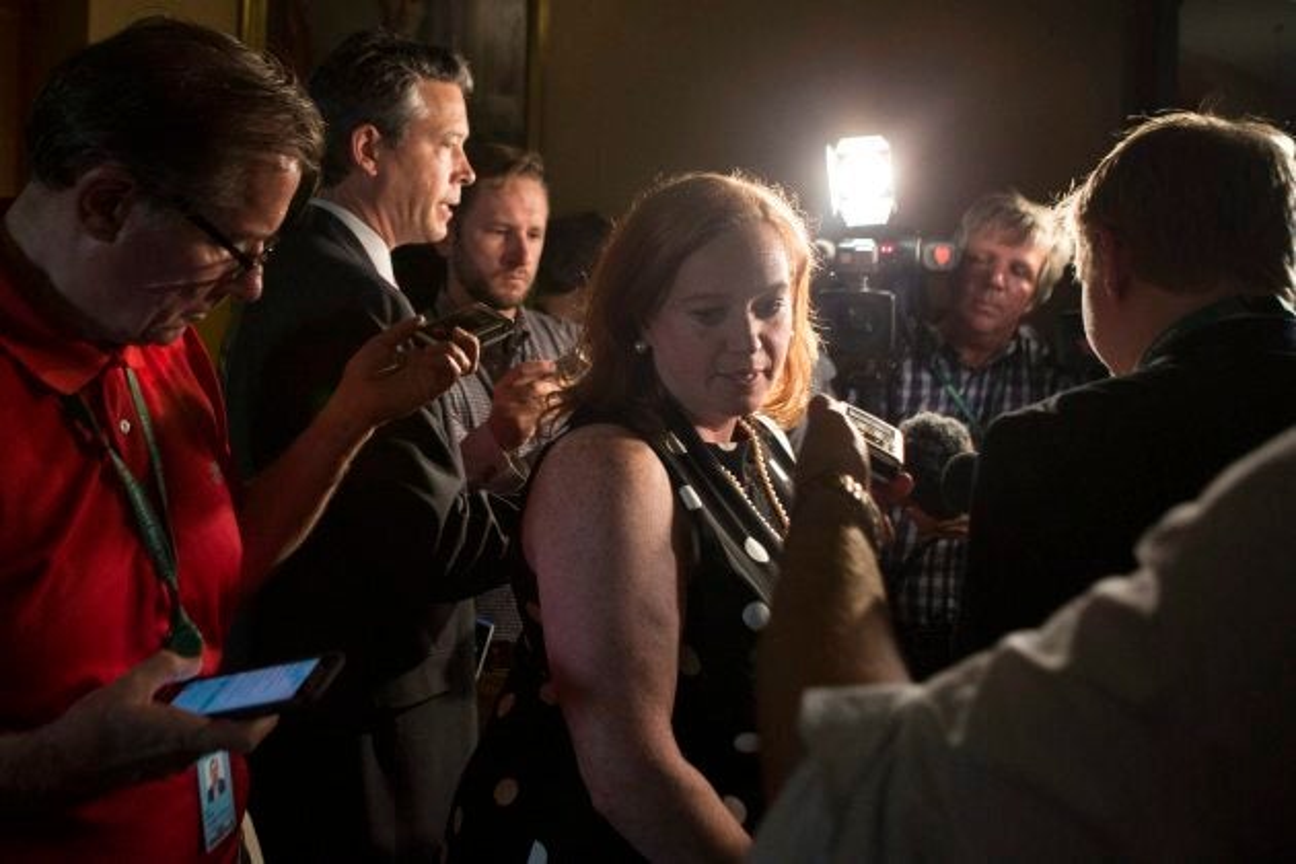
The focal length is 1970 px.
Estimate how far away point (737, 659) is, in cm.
190.2
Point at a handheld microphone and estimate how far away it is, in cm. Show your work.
Pixel: (937, 461)
Endpoints: (930, 412), (945, 517)
Apparent size = sqrt((945 - 930)^2 + (517 - 412)^2) = 106 px
True size: about 14.9 cm
Distance = focal length * true size / apparent size = 1970 * 14.9 / 106 = 276.9 cm
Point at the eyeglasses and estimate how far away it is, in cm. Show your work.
Pixel: (227, 243)
Endpoints: (171, 202), (264, 266)
Apparent size = sqrt((264 - 171)^2 + (266 - 202)^2) = 113 px
True size: about 10.7 cm
Distance = focal length * true size / apparent size = 1970 * 10.7 / 113 = 186.5 cm
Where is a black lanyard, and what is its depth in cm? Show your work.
Pixel: (149, 515)
Endpoints: (126, 367), (192, 655)
Apparent size = sqrt((192 - 126)^2 + (655 - 367)^2) = 295 px
True size: about 27.1 cm
Distance = focal length * true size / apparent size = 1970 * 27.1 / 295 = 181.0 cm
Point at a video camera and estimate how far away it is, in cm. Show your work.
Pixel: (869, 264)
Endpoints: (869, 136), (871, 385)
Apparent size = sqrt((871 - 869)^2 + (385 - 136)^2) = 249 px
True size: about 45.2 cm
Distance = focal length * true size / apparent size = 1970 * 45.2 / 249 = 357.6 cm
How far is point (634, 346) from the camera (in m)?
2.114
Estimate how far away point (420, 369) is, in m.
2.149
